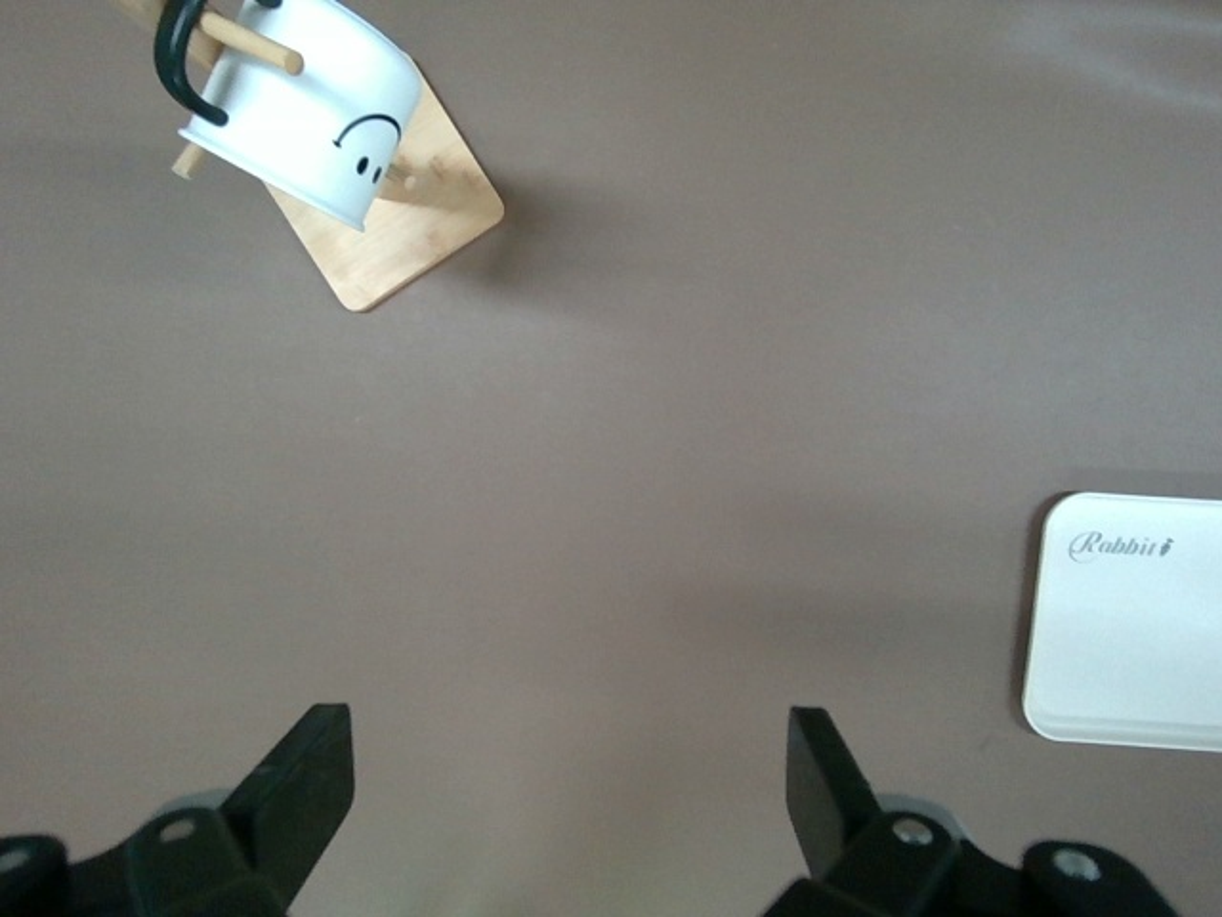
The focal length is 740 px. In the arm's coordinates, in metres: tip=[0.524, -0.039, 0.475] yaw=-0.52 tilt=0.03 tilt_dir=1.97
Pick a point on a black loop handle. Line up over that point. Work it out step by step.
Black loop handle: at (172, 37)
Spot straight below the gripper: (618, 499)
Offset right in the image ≈ -0.174 m
Offset up in the image ≈ 0.235 m
Image right, in the arm's axes = (cos(yaw), sin(yaw)) = (cos(-0.52), sin(-0.52)) = (0.868, -0.497)
Image up, in the arm's axes = (-sin(yaw), cos(yaw)) = (0.497, 0.868)
Move = offset right × image right + offset up × image up = -0.174 × (0.868, -0.497) + 0.235 × (0.497, 0.868) = (-0.034, 0.290) m
Goal = tip + move = (0.524, -0.039) + (-0.034, 0.290) = (0.490, 0.251) m
Distance to move = √((-0.034)² + 0.290²) = 0.292 m
Already lined up (within 0.02 m)? 0.292 ≥ 0.02, so no
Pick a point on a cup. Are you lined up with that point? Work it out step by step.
Cup: at (316, 132)
Spot straight below the gripper: (618, 499)
Offset right in the image ≈ -0.132 m
Offset up in the image ≈ 0.209 m
Image right, in the arm's axes = (cos(yaw), sin(yaw)) = (cos(-0.52), sin(-0.52)) = (0.868, -0.497)
Image up, in the arm's axes = (-sin(yaw), cos(yaw)) = (0.497, 0.868)
Move = offset right × image right + offset up × image up = -0.132 × (0.868, -0.497) + 0.209 × (0.497, 0.868) = (-0.011, 0.247) m
Goal = tip + move = (0.524, -0.039) + (-0.011, 0.247) = (0.513, 0.208) m
Distance to move = √((-0.011)² + 0.247²) = 0.247 m
Lined up (within 0.02 m)? 0.247 ≥ 0.02, so no
